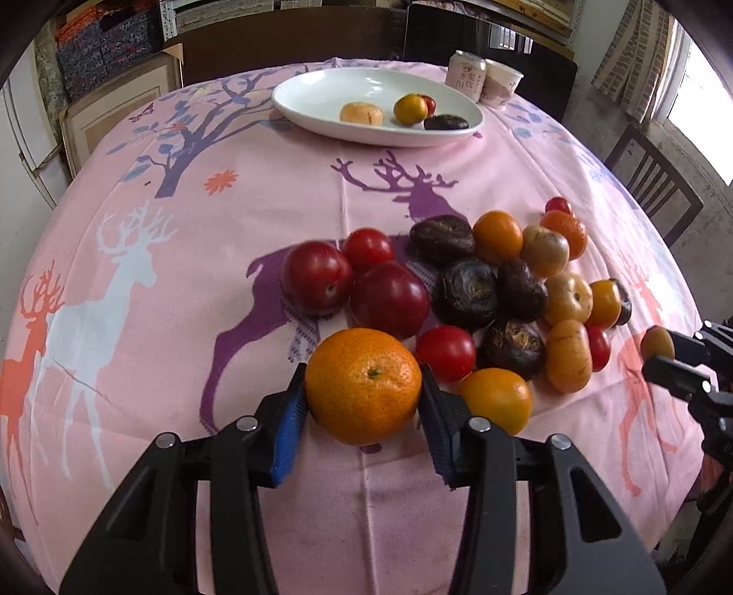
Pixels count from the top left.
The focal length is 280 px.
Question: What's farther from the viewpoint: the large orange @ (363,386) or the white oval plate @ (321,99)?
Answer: white oval plate

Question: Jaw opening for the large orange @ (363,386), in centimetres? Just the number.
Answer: 4.3

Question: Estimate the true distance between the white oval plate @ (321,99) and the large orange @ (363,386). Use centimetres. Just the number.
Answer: 36.5

